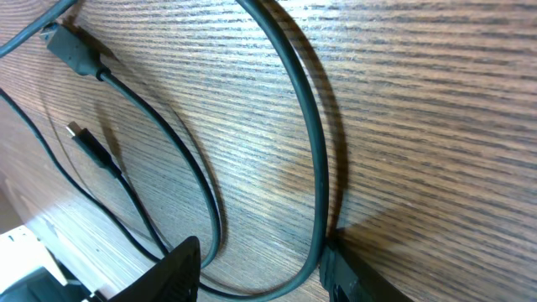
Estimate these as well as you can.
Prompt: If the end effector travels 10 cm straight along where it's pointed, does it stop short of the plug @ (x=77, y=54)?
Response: no

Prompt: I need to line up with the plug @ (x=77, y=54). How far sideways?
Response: left by 8.7 cm

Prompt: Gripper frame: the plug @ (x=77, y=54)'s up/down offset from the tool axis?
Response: up by 6.0 cm

